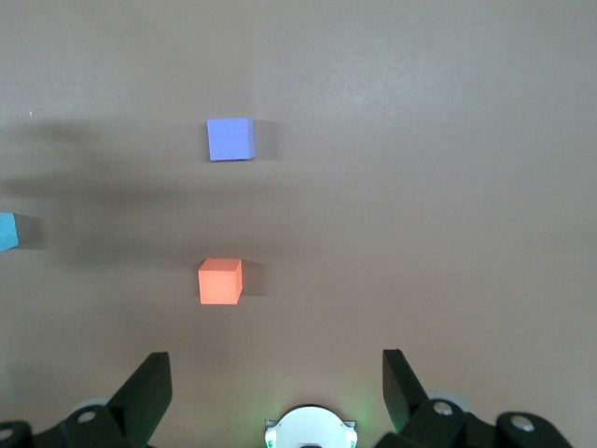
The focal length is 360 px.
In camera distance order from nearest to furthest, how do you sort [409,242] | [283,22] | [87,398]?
[283,22] < [409,242] < [87,398]

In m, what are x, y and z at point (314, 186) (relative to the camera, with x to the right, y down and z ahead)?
(0.024, -0.066, 0.612)

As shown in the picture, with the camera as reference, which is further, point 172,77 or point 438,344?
point 438,344

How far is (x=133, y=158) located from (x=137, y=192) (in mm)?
59

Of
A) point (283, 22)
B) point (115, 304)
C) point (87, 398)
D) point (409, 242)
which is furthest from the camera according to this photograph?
point (87, 398)

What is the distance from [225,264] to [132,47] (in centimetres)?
37.6

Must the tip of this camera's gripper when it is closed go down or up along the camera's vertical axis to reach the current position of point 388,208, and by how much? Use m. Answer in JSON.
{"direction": "up", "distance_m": 0.089}

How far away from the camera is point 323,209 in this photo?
2.043 ft

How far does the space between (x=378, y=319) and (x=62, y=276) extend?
1.952 feet

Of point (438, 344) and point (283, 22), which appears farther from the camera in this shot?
point (438, 344)

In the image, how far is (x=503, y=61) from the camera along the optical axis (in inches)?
21.82

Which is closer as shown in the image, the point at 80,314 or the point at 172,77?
the point at 172,77

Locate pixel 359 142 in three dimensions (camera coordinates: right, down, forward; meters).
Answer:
(0.096, -0.136, 0.592)

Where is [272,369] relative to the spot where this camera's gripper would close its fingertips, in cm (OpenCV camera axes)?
(-4.4, 22.3, 54.4)

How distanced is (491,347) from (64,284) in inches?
32.10

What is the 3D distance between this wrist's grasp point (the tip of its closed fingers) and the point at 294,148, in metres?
0.47

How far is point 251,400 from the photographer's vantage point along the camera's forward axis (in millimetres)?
729

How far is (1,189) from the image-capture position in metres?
0.62

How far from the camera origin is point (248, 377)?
714mm

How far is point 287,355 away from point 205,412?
220mm

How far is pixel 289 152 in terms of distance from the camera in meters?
0.60

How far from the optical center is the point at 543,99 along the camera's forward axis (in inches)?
22.35

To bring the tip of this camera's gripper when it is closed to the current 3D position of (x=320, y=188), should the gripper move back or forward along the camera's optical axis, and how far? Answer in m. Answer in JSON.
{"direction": "forward", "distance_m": 0.449}

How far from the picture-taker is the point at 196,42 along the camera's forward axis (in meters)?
0.56

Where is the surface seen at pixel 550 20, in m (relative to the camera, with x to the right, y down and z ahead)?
(0.376, -0.309, 0.538)

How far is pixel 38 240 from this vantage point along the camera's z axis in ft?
2.12

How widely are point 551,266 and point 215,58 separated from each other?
26.62 inches
